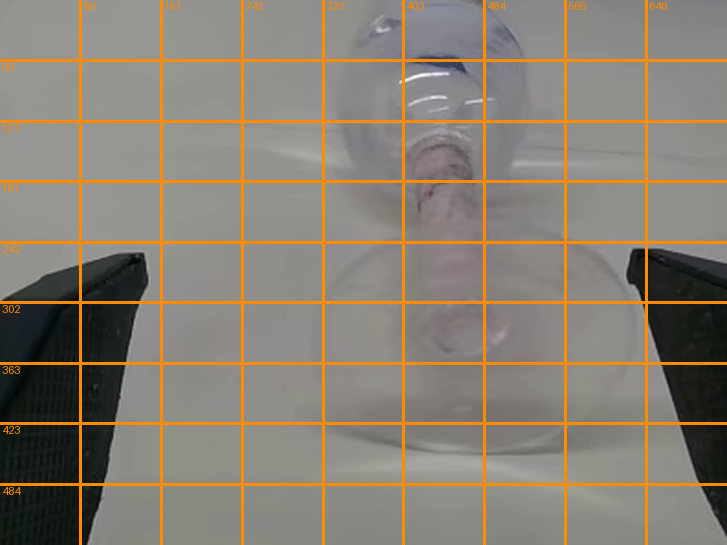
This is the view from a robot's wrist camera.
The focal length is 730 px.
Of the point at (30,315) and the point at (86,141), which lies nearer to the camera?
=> the point at (30,315)
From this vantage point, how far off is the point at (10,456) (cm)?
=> approximately 6.3 cm
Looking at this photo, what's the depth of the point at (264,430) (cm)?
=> approximately 17.3 cm
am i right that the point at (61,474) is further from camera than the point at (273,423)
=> no
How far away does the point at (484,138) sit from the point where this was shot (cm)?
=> approximately 23.4 cm
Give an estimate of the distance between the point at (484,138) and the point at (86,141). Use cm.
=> approximately 15.3 cm
